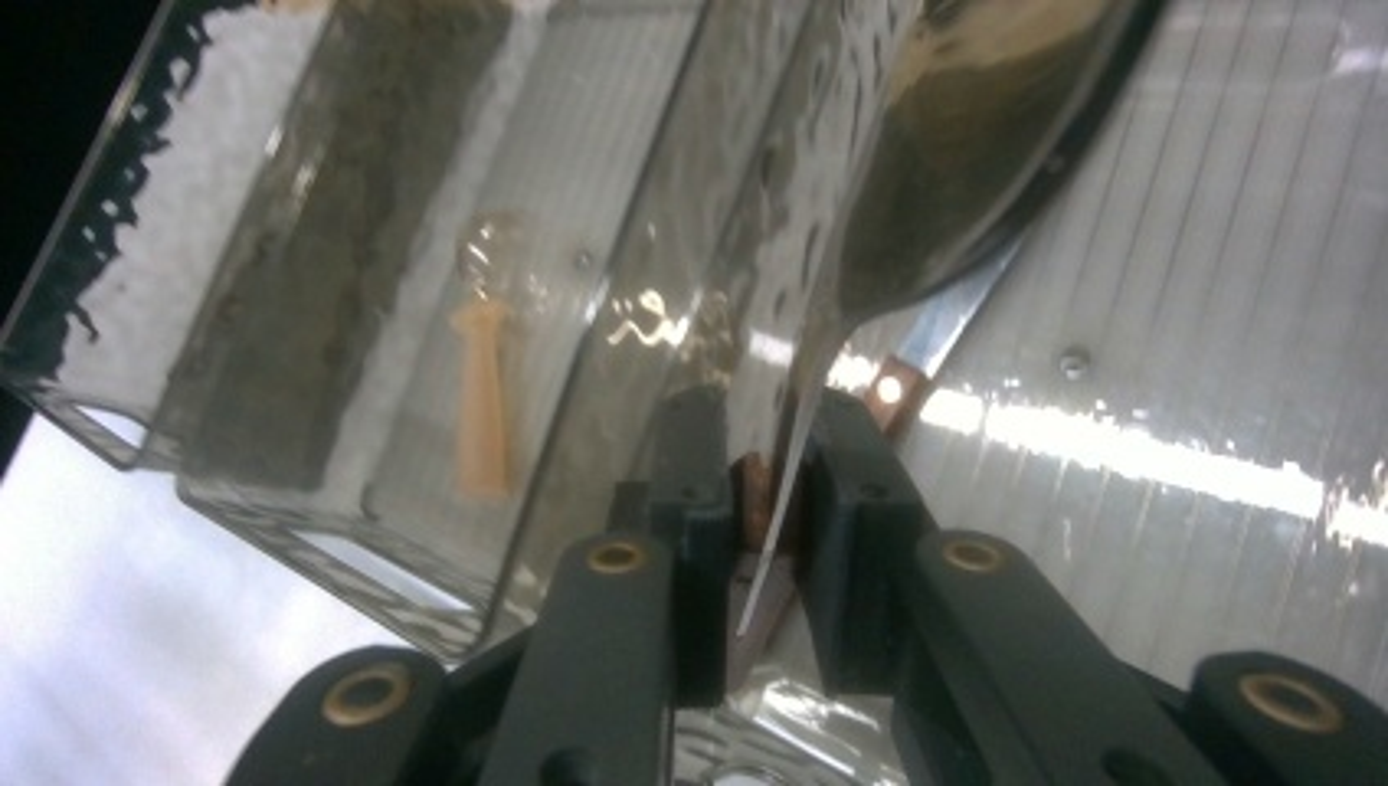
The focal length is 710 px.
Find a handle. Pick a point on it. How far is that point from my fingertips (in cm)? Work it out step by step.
Where the fingertips would meet: pixel (749, 435), depth ≈ 11.2 cm
Handle: pixel (482, 479), depth ≈ 27.3 cm
Forward = object depth - fingertip depth = 27.3 - 11.2 = 16.1 cm
Right of the fingertips ≈ -9.0 cm
Down from the fingertips ≈ 2.7 cm
Total distance = √(forward² + right² + down²) = √(16.1² + (-9.0)² + 2.7²) = 18.6 cm
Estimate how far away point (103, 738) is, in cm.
34.9
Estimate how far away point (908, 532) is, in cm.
7.5
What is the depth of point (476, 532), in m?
0.277
